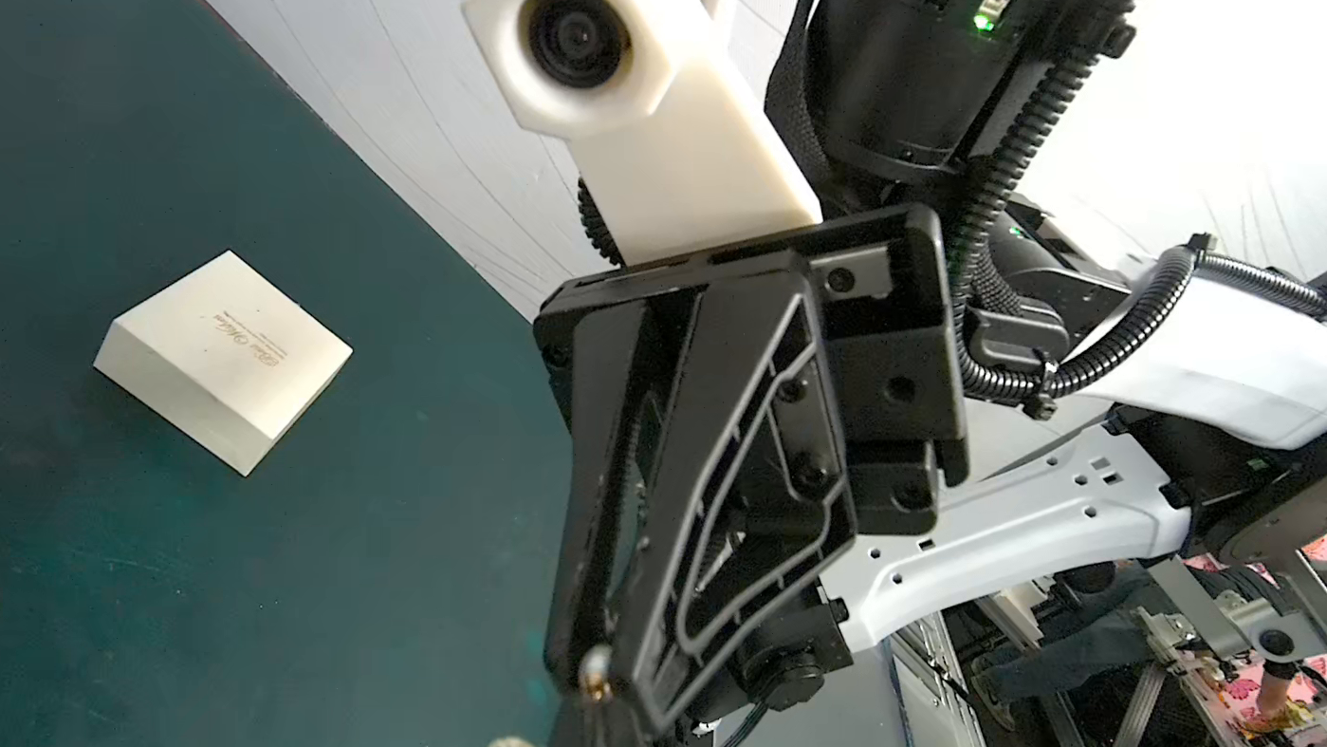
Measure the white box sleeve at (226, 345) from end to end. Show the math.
True size ≈ 9.6 cm
Endpoints: (168, 419), (274, 286)
Apparent size = √((274 − 168)² + (419 − 286)²) = 170 px
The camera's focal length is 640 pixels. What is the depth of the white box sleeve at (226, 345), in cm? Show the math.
Depth = focal length × true size / apparent size = 640 × 9.6 / 170 = 36.1 cm
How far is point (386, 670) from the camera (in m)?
0.337
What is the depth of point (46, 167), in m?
0.372
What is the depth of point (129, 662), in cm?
26.4
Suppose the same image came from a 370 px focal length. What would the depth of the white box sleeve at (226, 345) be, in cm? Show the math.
Depth = focal length × true size / apparent size = 370 × 9.6 / 170 = 20.9 cm
